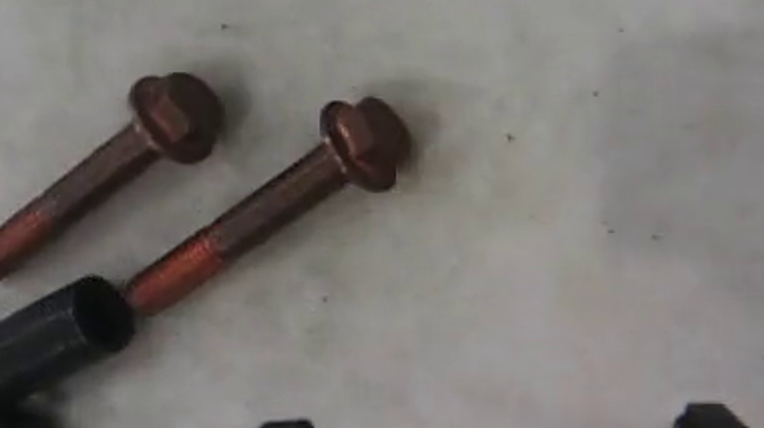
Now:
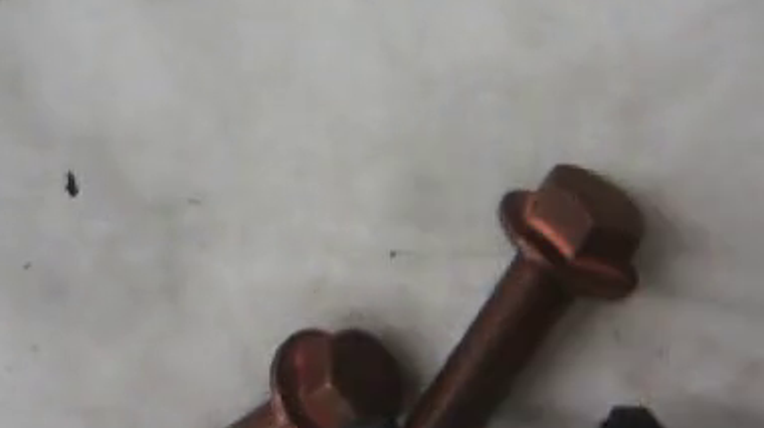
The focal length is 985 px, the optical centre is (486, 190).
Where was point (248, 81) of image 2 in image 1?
out of view
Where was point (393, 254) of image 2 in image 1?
[223, 26]
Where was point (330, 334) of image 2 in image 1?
[175, 75]
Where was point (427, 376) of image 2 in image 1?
[243, 111]
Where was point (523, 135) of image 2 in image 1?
out of view
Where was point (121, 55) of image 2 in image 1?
out of view
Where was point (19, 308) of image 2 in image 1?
out of view
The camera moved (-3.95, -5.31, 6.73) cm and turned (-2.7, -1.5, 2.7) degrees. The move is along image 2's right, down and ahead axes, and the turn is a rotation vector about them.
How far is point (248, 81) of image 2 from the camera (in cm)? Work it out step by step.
In image 1: out of view, so can't triangulate
Estimated depth ≈ 15.3 cm
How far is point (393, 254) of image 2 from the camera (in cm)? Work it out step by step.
In image 1: (223, 26)
Lens distortion: small
Corrected for the turn = (223, 26) rotated by (2.7, 1.5, -2.7) degrees = (240, -9)
Parallax in y = -9 − 254 = -263 px
Pixels from centre = -9 − 190 = -199 px
Depth = (focal length × move down − pixels from centre × move ahead) / parallax = (985 × (-5.31) − (-199) × 6.73) / (-263) = (-5230.35 − (-1339.27)) / (-263) = -3891.08 / (-263) = 14.8 cm
